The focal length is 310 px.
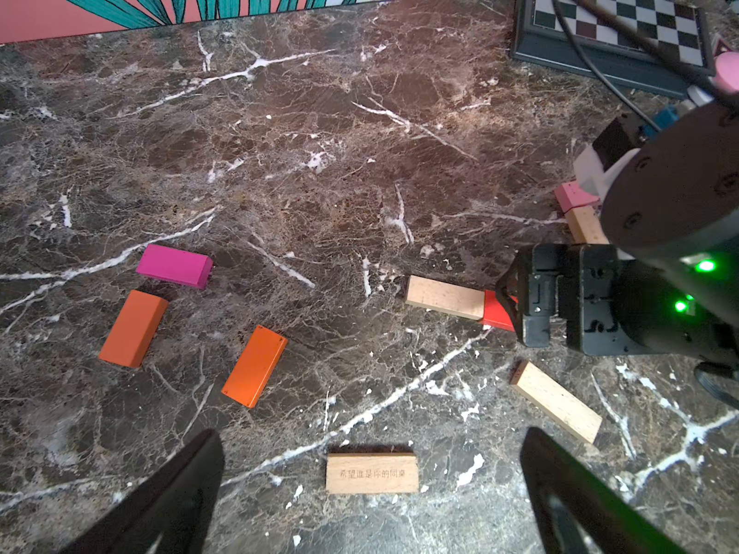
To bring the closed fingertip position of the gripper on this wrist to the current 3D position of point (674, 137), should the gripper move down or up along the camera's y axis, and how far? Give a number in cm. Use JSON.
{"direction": "up", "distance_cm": 9.8}

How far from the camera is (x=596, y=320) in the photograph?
0.197 m

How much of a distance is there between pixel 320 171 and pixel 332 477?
0.934 ft

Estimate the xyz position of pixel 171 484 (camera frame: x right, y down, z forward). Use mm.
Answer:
(-47, 46, 74)

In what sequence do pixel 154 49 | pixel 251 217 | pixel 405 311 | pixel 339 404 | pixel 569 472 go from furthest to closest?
pixel 154 49
pixel 251 217
pixel 405 311
pixel 339 404
pixel 569 472

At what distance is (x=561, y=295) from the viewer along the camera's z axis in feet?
0.696

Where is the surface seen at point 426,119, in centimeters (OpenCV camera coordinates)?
(7.1, -18.7, 38.8)

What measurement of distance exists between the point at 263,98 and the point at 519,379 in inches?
16.19

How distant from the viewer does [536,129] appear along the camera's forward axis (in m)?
0.394

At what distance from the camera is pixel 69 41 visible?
1.287 feet

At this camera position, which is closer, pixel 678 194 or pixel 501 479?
pixel 678 194

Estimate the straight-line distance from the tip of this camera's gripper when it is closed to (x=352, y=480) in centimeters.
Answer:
18.7

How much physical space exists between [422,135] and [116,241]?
1.162 feet

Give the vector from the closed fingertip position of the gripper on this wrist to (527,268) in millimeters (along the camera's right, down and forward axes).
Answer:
(110, -54, 119)

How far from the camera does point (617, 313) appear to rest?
0.195 m

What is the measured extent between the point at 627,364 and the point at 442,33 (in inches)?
17.83

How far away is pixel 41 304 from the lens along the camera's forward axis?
0.292 metres

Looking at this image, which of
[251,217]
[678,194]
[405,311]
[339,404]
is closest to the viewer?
[678,194]

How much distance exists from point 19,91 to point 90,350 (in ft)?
1.078

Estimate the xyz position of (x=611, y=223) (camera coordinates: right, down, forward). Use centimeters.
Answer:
(10.0, -2.1, 12.8)

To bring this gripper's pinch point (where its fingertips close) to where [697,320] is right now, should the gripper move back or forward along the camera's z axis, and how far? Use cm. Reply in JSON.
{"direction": "forward", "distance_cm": 5.6}

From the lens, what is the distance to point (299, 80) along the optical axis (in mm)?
395

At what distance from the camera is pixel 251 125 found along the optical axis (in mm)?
369

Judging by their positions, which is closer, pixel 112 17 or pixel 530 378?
pixel 530 378

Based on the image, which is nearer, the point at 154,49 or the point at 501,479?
the point at 501,479

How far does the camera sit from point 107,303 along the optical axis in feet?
0.971

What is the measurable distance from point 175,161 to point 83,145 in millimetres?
106
